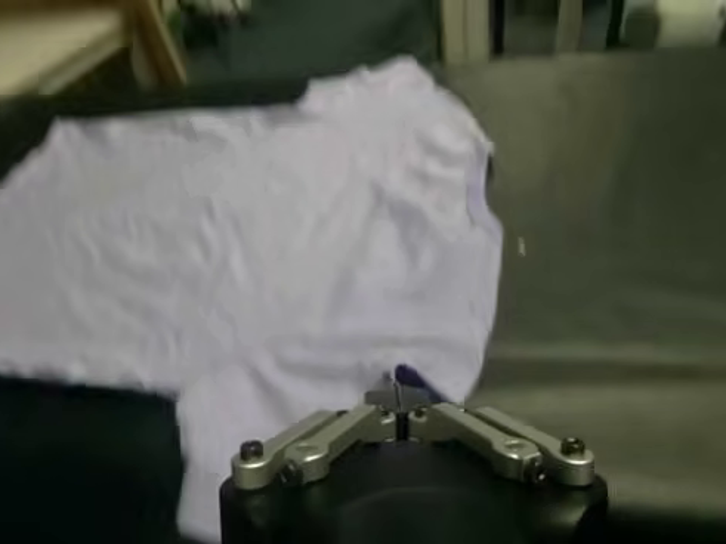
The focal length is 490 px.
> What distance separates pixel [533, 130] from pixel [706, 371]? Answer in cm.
37.8
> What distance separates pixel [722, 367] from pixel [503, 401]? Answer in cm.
14.3
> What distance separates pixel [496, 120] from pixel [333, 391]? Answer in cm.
45.7
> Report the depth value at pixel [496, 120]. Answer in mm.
637
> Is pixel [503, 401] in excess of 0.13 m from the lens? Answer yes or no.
Yes
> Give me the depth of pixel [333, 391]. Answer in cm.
33.3
